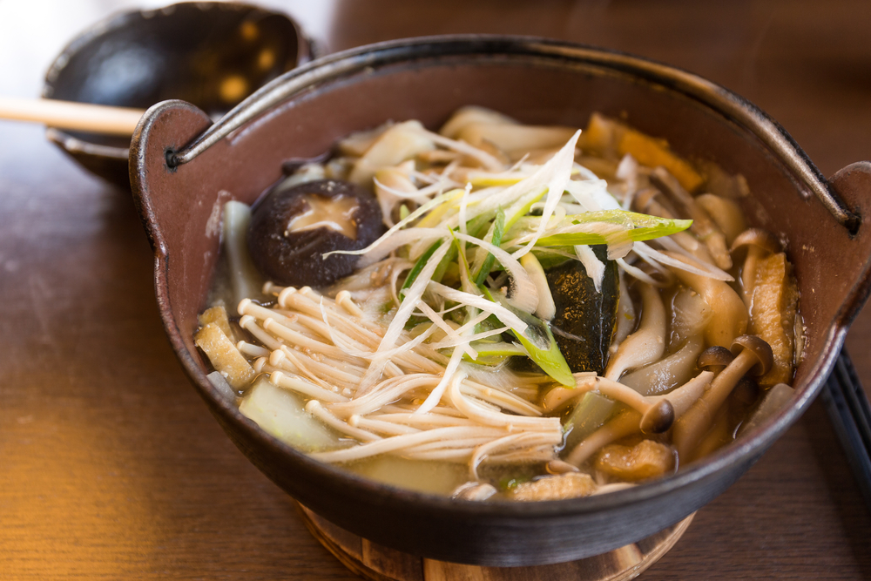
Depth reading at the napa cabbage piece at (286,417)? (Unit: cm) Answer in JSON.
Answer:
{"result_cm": 22.9}
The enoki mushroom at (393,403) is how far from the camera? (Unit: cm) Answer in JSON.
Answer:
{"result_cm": 24.2}
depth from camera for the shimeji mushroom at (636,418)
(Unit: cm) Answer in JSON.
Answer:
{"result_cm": 23.1}
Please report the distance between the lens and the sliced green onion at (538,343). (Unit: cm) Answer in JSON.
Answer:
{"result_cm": 23.7}
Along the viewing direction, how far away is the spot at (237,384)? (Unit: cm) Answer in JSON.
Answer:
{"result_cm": 24.3}
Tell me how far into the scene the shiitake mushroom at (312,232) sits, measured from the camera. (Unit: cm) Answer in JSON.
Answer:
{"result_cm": 26.9}
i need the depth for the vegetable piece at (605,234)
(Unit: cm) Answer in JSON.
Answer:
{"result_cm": 24.5}
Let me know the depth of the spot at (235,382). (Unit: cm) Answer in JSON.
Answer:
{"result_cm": 24.3}
